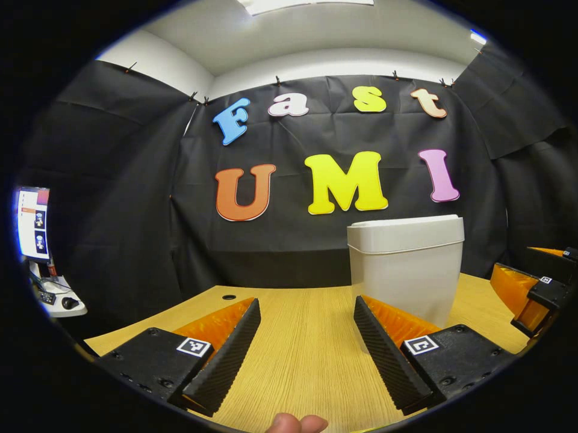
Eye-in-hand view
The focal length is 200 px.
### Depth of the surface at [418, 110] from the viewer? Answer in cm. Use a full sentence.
From the viewpoint of this photo, the surface at [418, 110] is 69.9cm away.

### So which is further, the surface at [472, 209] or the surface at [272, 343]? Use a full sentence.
Of the two, the surface at [472, 209] and the surface at [272, 343], the farther is the surface at [472, 209].

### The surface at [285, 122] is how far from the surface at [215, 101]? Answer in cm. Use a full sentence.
A straight line from the surface at [215, 101] to the surface at [285, 122] would be 51.8cm long.

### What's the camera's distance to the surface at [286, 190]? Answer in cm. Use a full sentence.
As far as I can tell, the surface at [286, 190] is 78.5cm from the camera.

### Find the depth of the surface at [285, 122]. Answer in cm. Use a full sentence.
From the viewpoint of this photo, the surface at [285, 122] is 83.0cm away.

